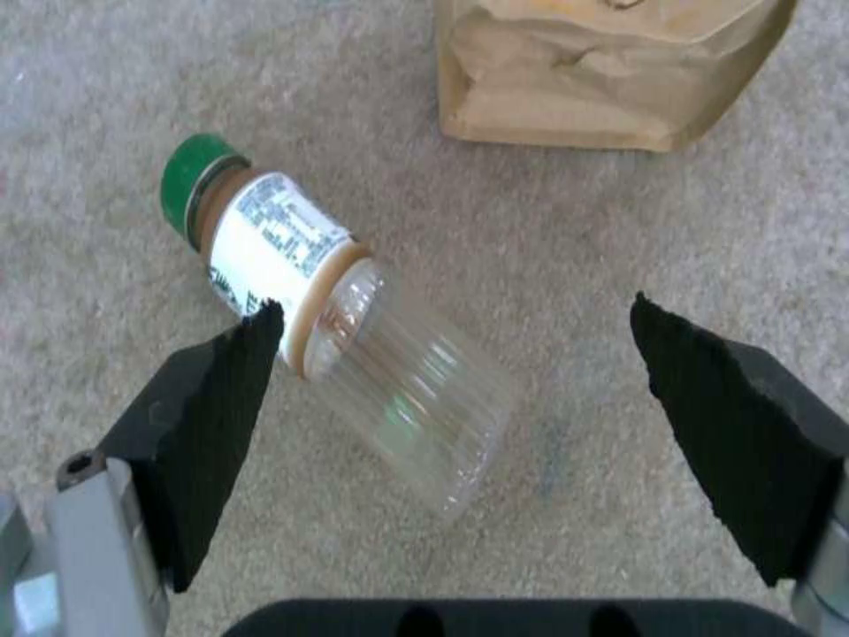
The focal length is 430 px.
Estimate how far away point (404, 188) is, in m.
0.23
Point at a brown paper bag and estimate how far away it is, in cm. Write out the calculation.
Pixel: (611, 75)
Opposite edges: (438, 76), (753, 76)
Apparent span = 753 - 438 = 315 px
True span ≈ 13.7 cm
Distance from the camera = focal length · true span / apparent span = 430 · 13.7 / 315 = 18.7 cm
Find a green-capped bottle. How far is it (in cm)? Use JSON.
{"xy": [337, 314], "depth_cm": 16.9}
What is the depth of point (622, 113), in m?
0.22
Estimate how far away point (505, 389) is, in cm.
19.7
